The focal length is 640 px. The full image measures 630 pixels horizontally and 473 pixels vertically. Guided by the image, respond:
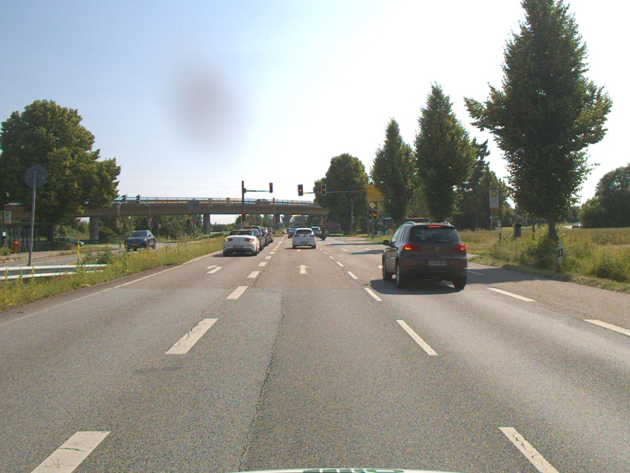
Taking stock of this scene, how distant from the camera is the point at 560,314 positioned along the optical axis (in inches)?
456

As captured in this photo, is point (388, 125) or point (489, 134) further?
point (388, 125)

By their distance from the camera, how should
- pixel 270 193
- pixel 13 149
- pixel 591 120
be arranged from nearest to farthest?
pixel 591 120
pixel 13 149
pixel 270 193

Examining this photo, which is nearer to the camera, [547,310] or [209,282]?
[547,310]

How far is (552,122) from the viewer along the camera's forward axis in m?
26.6

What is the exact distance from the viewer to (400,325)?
10.4 meters

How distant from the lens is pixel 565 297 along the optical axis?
14.8m

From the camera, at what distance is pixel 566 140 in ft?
85.0

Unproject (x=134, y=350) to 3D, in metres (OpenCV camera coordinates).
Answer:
(-2.27, 1.37, 8.01)

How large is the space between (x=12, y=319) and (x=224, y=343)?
445 cm

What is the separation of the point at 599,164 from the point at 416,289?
569 inches

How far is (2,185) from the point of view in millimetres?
60610

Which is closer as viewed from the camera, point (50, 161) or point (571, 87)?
point (571, 87)

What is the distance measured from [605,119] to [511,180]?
4.39 metres

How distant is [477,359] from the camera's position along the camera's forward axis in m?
7.62

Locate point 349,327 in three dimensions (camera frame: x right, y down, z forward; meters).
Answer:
(0.54, 1.35, 9.97)

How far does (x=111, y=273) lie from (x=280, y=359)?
1351cm

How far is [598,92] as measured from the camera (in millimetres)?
26868

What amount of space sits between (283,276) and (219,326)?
10.6m

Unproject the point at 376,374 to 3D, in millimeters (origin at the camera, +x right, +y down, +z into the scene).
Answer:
(659, 1406, 6815)

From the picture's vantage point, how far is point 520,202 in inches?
1083

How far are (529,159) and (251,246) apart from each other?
49.4 ft

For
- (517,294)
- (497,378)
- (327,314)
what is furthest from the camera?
(517,294)
